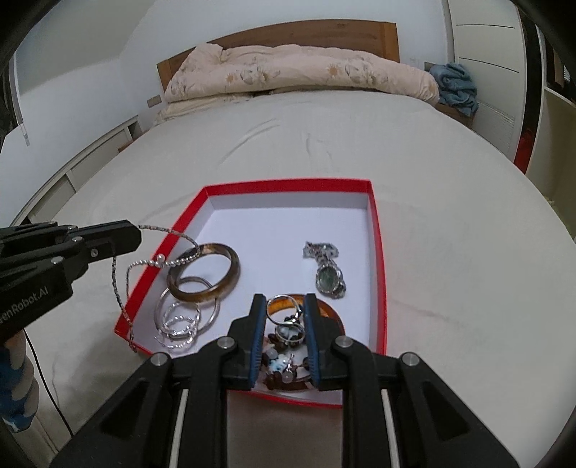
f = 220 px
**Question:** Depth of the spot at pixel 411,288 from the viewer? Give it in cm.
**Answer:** 16.7 centimetres or so.

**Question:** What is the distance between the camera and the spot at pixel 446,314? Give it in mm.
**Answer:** 143 millimetres from the camera.

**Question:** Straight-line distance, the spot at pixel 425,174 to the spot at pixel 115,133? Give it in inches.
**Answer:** It's about 86.0 inches.

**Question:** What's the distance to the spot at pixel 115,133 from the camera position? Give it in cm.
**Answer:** Estimated at 133.8 centimetres.

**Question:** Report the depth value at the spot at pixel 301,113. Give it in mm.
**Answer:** 621 millimetres from the camera.

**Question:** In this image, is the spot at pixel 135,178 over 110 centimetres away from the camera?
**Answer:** No

